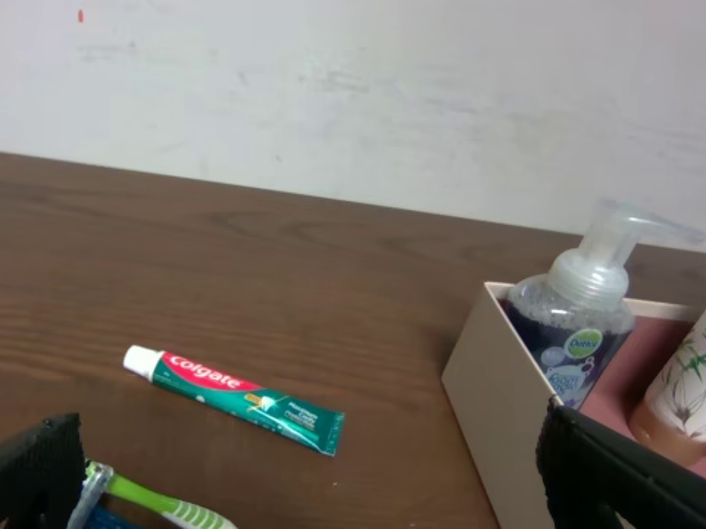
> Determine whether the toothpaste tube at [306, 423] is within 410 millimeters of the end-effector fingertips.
yes
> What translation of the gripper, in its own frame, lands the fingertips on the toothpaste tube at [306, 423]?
3 millimeters right, 144 millimeters down and 150 millimeters forward
